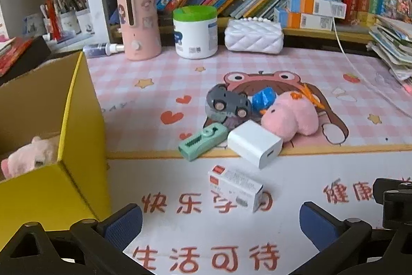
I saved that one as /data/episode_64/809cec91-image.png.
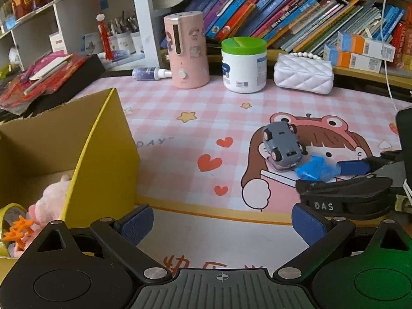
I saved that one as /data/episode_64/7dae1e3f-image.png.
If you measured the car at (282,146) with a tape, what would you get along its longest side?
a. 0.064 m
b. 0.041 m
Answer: a. 0.064 m
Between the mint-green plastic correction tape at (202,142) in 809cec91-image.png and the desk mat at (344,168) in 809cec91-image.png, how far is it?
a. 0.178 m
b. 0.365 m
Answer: a. 0.178 m
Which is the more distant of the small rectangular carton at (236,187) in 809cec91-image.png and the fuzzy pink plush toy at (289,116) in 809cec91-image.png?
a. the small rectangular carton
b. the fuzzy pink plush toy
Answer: b. the fuzzy pink plush toy
